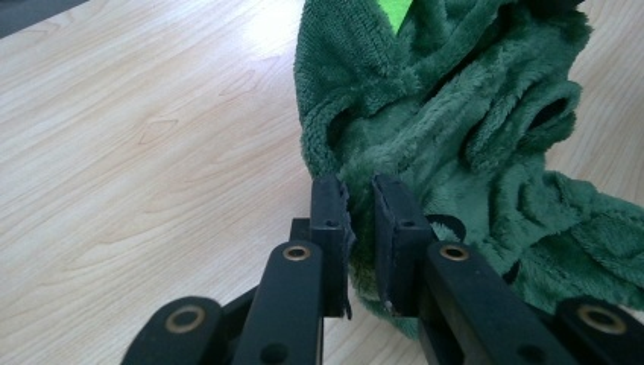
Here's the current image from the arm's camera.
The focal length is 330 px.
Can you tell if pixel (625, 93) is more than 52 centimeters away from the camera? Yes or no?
No
